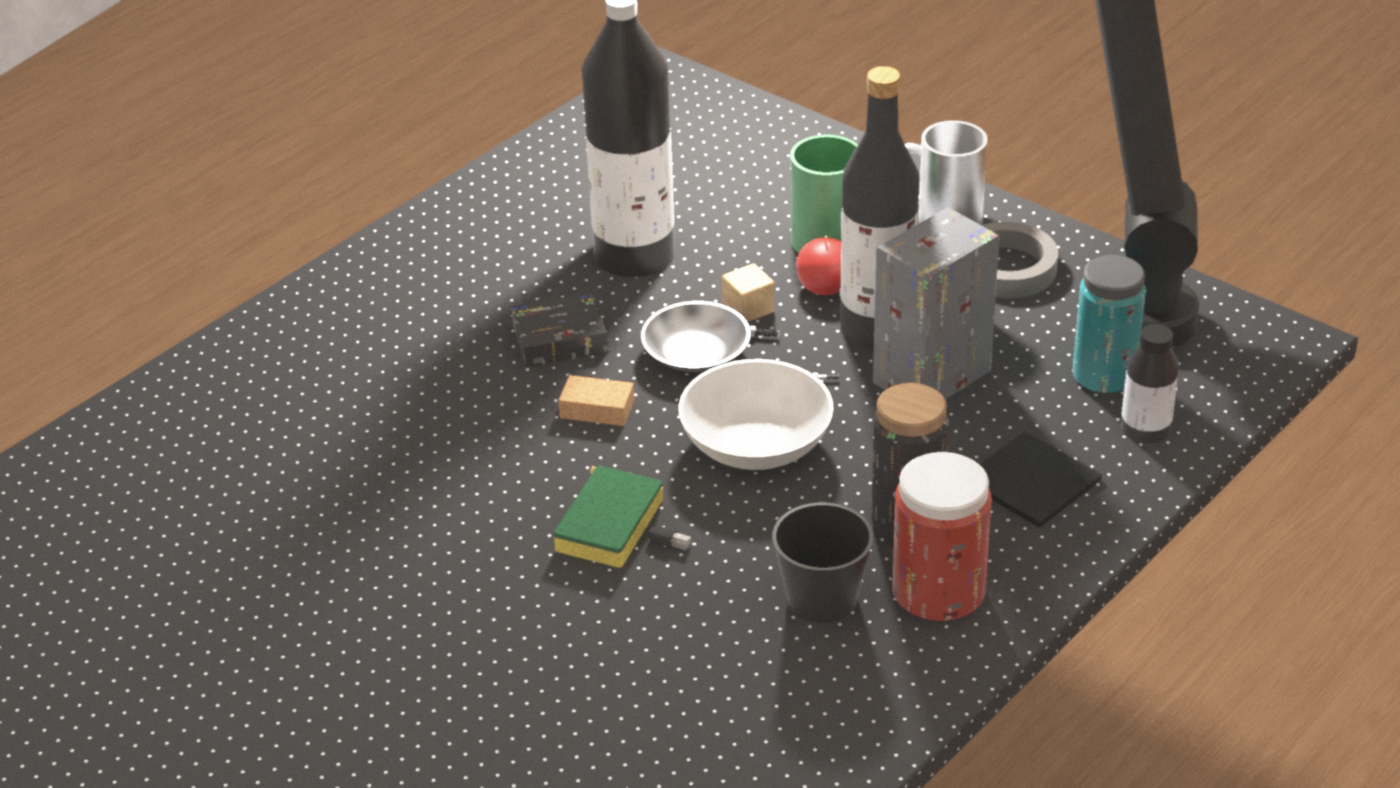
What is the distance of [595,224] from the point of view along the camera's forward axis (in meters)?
2.536

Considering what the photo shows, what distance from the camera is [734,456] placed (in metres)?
2.250

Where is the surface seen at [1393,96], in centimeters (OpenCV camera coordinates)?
(123.1, -52.8, 425.0)

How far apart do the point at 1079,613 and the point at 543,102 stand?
2369mm

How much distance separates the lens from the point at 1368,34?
4418 millimetres

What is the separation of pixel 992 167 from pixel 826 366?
1.762 metres

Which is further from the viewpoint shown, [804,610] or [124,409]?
[124,409]

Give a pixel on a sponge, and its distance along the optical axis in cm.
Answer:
(608, 516), 221.7 cm

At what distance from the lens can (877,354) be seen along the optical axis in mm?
2372

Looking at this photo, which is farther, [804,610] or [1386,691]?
[1386,691]

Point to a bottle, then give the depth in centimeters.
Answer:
[874, 204], 233.3 centimeters

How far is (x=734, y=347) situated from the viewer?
243.5cm

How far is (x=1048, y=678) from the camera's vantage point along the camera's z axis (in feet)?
10.356

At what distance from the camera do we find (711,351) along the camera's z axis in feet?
8.006

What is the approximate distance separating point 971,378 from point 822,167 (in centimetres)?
32.7

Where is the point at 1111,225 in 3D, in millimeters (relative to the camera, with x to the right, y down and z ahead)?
(681, -279, 3962)

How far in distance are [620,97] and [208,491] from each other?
0.566 metres

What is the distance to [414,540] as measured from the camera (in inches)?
87.96

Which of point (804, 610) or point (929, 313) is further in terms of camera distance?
point (929, 313)
